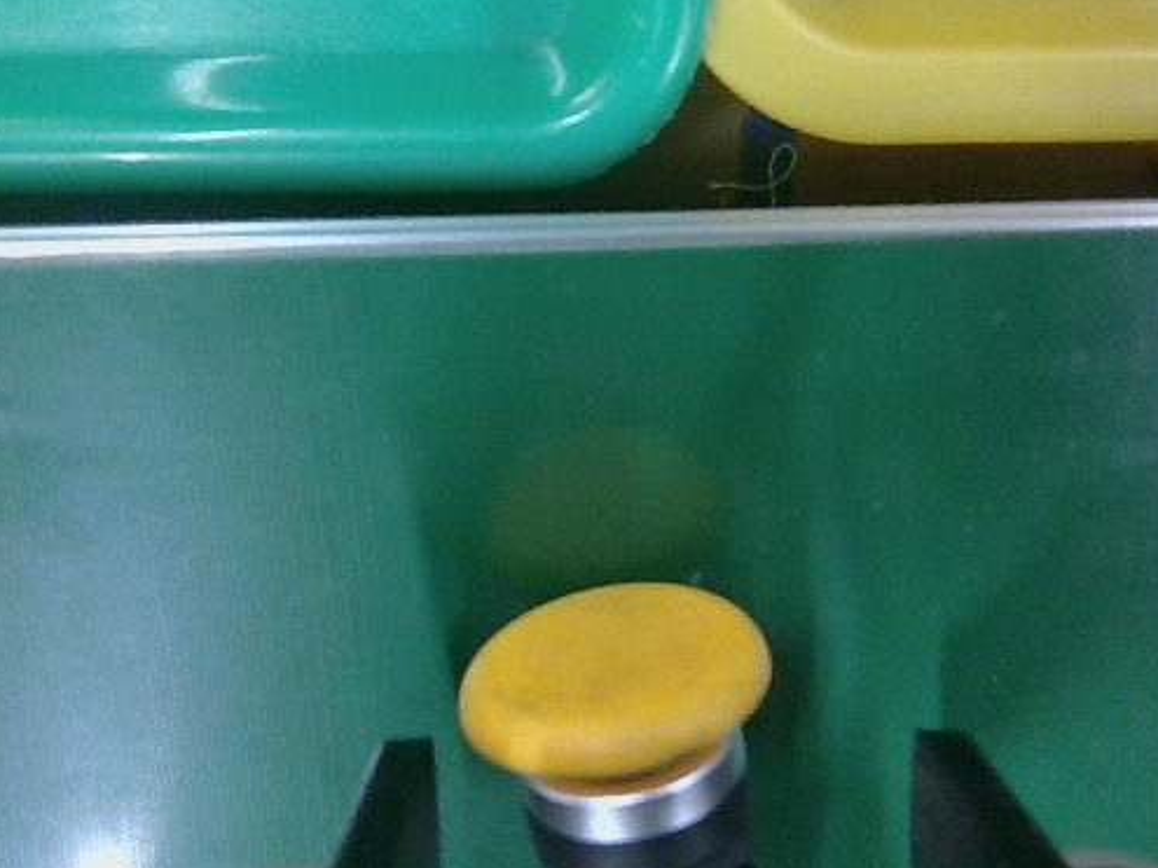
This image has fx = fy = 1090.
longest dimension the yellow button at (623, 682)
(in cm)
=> 4.0 cm
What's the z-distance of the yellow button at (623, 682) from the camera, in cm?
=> 13.7 cm
